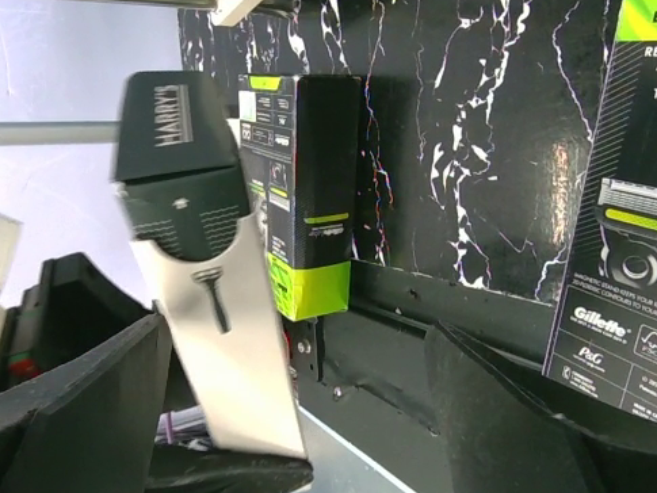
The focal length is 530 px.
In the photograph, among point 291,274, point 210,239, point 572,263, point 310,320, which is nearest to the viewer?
point 210,239

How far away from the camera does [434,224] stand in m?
0.340

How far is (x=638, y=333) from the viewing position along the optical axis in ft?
0.597

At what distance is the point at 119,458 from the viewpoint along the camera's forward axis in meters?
0.106

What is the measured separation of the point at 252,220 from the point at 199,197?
1.6 centimetres

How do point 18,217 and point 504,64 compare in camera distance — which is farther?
point 18,217

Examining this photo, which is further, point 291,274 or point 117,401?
point 291,274

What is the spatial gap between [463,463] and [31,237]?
724 mm

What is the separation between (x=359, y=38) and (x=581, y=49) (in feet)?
0.564

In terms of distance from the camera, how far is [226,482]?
20.5 cm

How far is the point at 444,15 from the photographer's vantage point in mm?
310

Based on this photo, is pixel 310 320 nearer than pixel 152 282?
No

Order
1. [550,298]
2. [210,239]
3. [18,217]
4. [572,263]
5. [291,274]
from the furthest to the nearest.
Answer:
[18,217], [291,274], [550,298], [572,263], [210,239]

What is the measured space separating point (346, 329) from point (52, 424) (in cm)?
37.0

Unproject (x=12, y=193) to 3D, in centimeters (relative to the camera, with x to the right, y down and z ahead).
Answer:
(-41.5, -7.1, 67.4)

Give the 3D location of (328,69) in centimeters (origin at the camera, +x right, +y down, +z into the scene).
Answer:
(-0.1, -13.7, 41.7)

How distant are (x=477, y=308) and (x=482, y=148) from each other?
0.311 feet

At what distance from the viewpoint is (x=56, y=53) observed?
683 millimetres

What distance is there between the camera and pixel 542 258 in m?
0.276

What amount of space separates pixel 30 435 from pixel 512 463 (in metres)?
0.077

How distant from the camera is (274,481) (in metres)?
0.218

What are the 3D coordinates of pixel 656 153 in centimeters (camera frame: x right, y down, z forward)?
(10.2, -2.9, 17.1)

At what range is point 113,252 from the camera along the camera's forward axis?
2.471 feet
